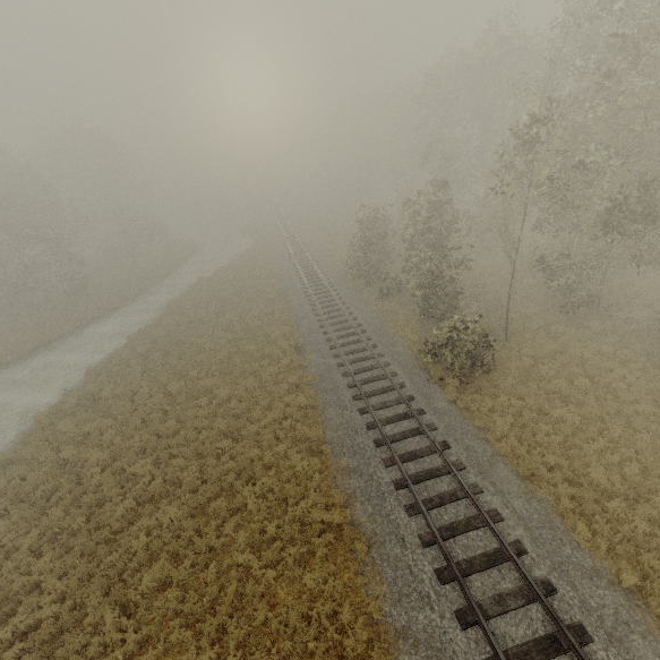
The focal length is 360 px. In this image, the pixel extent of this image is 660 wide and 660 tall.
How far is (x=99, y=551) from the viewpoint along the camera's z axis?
12.0 m

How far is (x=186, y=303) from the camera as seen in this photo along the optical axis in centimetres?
3280

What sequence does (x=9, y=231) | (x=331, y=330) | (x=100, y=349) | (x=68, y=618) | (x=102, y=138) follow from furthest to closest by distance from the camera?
(x=102, y=138) → (x=9, y=231) → (x=100, y=349) → (x=331, y=330) → (x=68, y=618)

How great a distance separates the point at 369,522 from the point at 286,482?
3761 mm

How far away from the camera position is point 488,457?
1239 centimetres

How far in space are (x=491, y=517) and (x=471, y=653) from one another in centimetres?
339

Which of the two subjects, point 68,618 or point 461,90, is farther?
point 461,90

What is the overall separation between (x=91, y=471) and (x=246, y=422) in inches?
253

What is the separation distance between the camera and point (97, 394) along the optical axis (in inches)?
817

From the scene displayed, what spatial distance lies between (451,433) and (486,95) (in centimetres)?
2806

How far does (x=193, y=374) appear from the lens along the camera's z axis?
68.9 feet

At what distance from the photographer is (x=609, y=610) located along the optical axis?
8.11m

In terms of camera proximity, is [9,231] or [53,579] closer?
[53,579]

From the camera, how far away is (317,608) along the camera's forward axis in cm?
964

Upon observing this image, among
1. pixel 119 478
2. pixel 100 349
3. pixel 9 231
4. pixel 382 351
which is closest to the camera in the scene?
pixel 119 478

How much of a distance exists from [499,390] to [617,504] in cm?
593

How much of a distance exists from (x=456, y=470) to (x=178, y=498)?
32.4 ft

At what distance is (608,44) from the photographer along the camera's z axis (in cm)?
1449

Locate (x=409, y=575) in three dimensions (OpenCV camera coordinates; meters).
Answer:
(2.10, 6.49, 9.47)

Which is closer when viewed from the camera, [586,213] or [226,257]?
[586,213]

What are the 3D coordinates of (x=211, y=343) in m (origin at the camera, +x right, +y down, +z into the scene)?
(-7.75, 0.89, 23.88)
